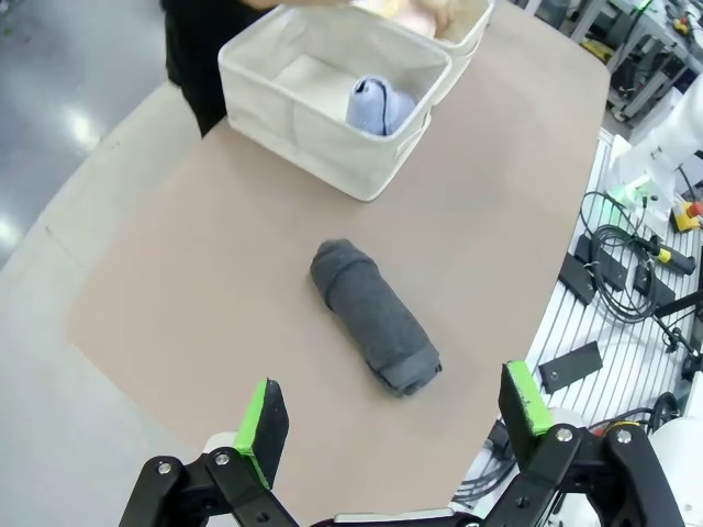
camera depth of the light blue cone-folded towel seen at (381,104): 49.3 cm
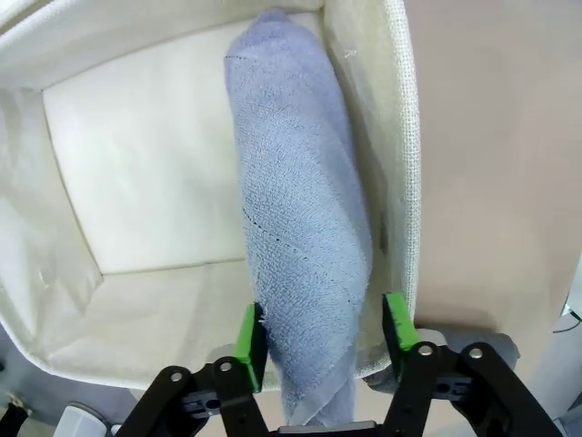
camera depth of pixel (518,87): 22.9 cm
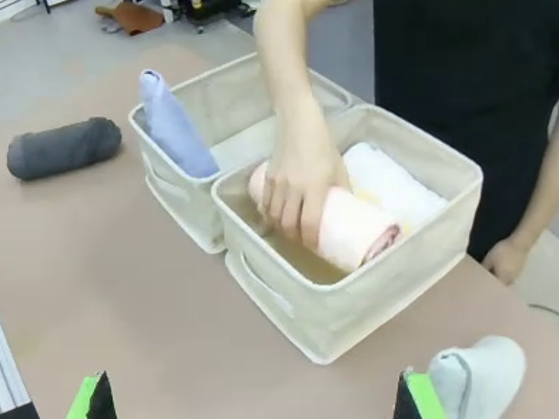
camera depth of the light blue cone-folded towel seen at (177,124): 72.3 cm
